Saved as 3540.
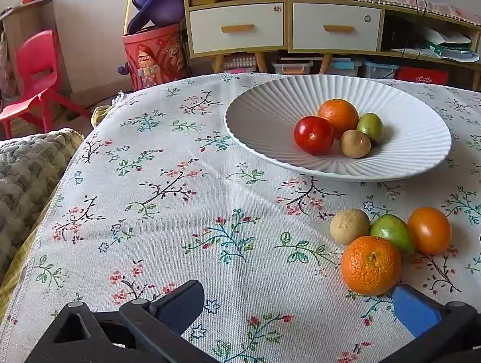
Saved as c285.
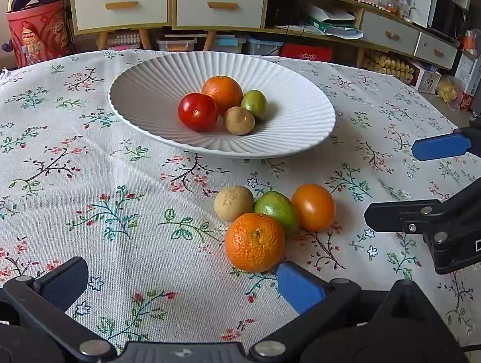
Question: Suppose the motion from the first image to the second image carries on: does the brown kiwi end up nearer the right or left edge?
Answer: Left

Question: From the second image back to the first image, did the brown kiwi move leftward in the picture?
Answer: No

